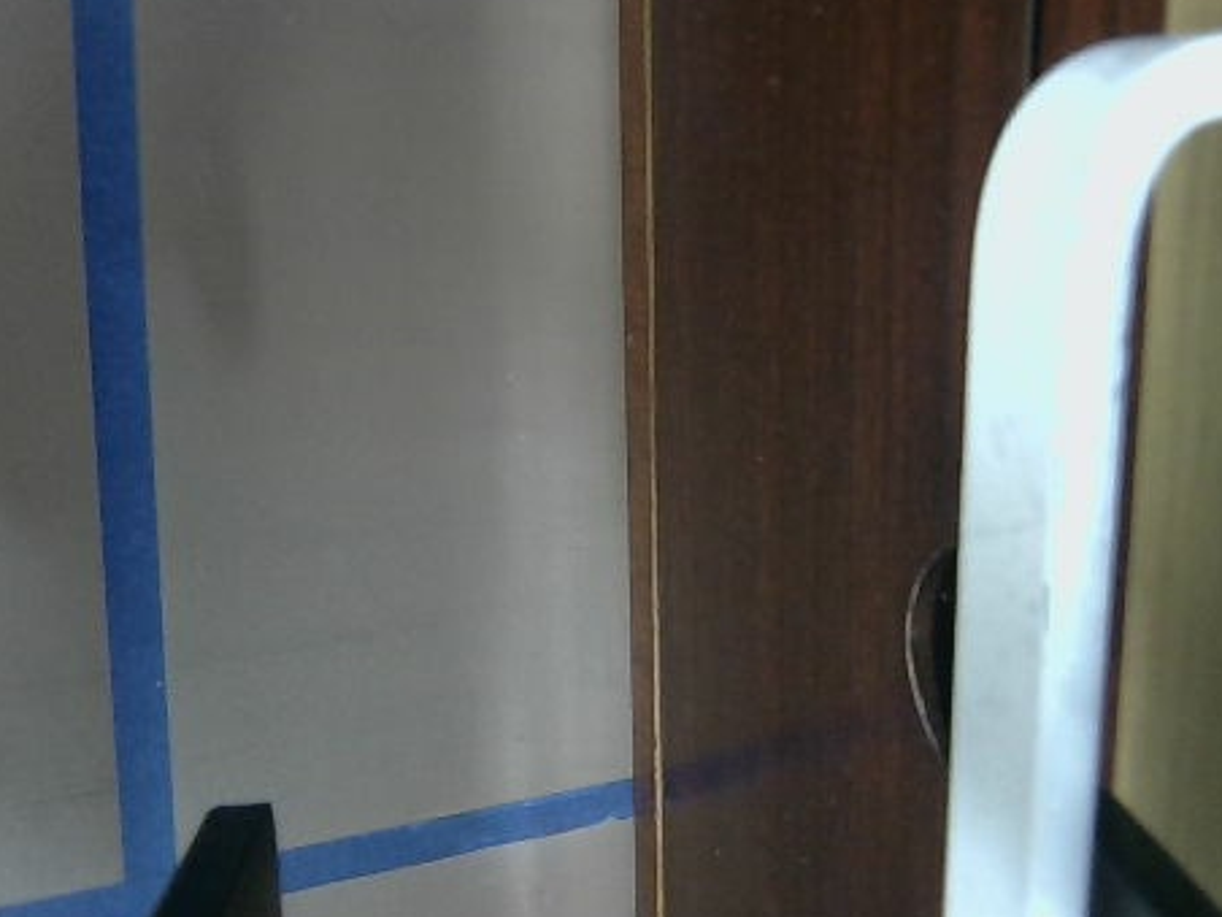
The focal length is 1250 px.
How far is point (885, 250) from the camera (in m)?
0.19
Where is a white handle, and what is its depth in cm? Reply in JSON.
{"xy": [1082, 152], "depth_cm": 10.8}
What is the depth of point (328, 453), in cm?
25.0
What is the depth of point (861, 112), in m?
0.19
